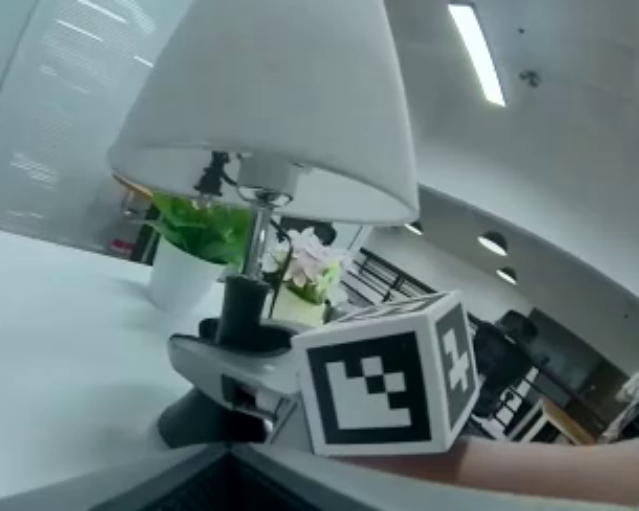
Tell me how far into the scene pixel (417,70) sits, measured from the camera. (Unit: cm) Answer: 344.9 cm
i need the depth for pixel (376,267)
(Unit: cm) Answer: 471.7 cm
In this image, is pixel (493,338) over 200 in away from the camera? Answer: no
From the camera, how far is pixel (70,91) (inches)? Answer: 57.2 in
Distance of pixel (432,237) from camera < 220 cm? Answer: no
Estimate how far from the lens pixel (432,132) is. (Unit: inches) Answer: 161.7 in
